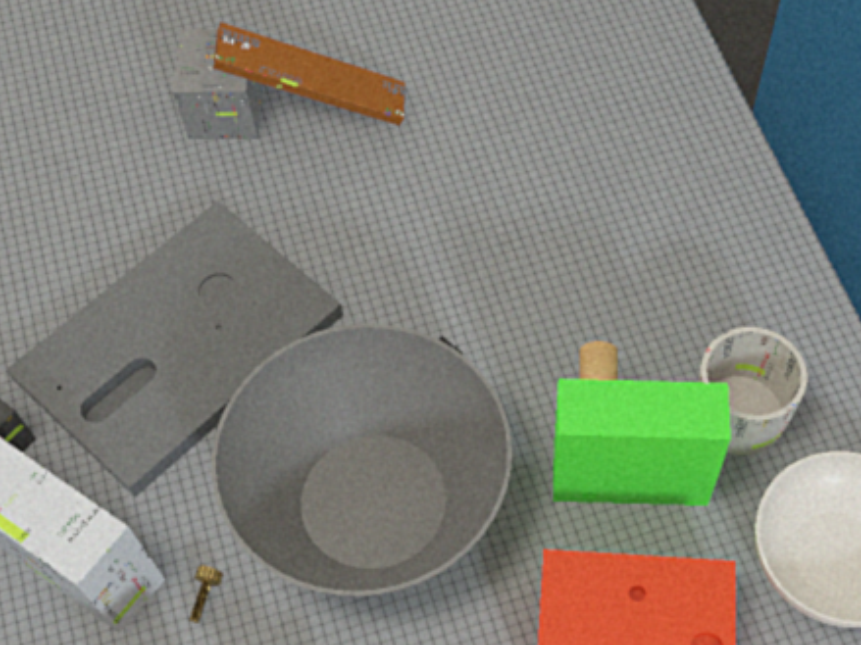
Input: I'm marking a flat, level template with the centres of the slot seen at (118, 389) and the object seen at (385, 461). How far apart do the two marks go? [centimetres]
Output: 21 cm.
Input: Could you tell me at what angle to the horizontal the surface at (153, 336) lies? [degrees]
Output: 0°.
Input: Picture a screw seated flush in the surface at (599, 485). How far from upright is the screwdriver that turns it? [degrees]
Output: 89°.
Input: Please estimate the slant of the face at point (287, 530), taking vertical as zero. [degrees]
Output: 34°.
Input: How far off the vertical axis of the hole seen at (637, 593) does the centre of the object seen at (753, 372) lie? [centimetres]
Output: 19 cm.
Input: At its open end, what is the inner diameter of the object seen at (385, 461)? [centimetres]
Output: 20 cm.
